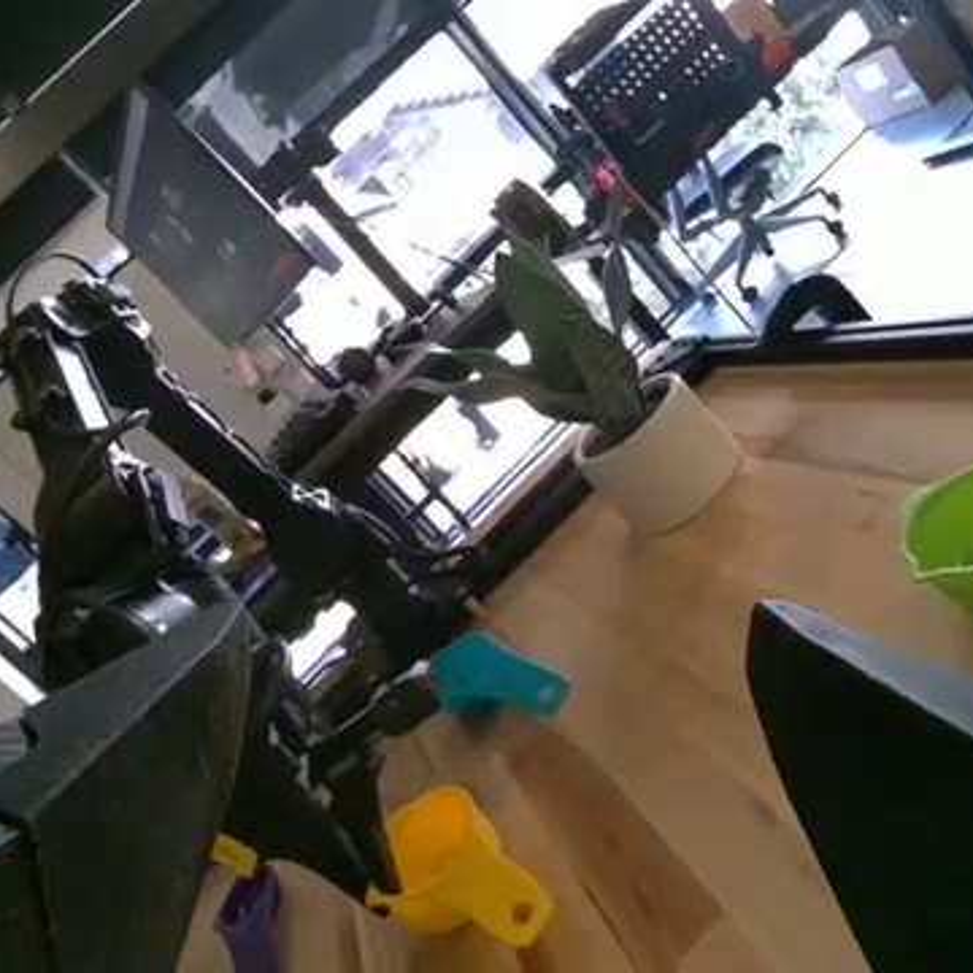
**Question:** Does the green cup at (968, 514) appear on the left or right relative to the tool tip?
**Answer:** right

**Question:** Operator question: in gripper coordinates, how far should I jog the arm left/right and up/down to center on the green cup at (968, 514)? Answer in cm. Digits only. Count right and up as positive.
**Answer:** (22.6, -8.9)

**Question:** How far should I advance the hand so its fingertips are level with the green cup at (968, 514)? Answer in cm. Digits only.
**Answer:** 25.7

